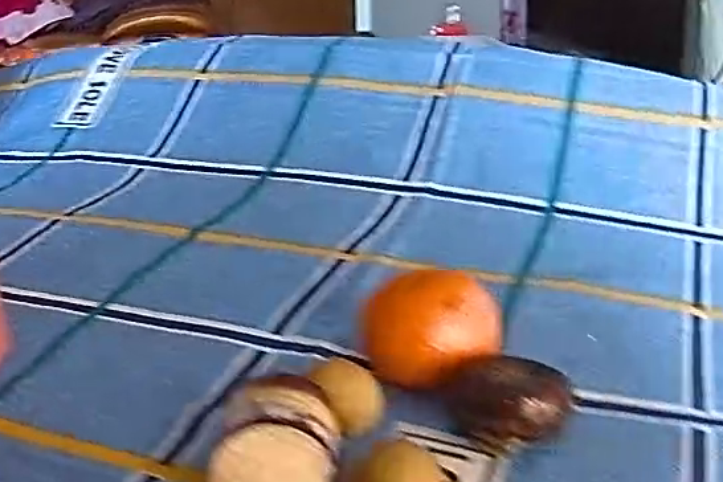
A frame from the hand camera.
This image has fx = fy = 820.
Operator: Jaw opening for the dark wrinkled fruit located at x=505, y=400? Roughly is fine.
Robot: 4 cm
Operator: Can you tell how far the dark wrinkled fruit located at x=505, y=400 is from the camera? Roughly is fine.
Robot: 23 cm
